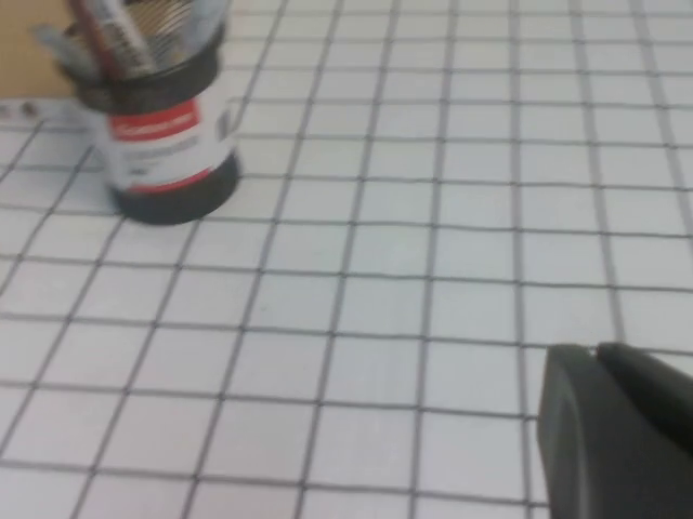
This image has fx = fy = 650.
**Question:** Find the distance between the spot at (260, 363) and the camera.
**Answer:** roughly 0.326 metres

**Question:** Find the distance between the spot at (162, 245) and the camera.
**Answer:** roughly 0.385 metres

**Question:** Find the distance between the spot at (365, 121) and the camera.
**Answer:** roughly 0.451 metres

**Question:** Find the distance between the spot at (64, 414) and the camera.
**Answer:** roughly 0.314 metres

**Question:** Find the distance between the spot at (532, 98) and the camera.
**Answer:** roughly 0.455 metres

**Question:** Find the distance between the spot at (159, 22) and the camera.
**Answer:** roughly 0.365 metres

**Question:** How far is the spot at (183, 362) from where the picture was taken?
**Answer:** roughly 0.330 metres

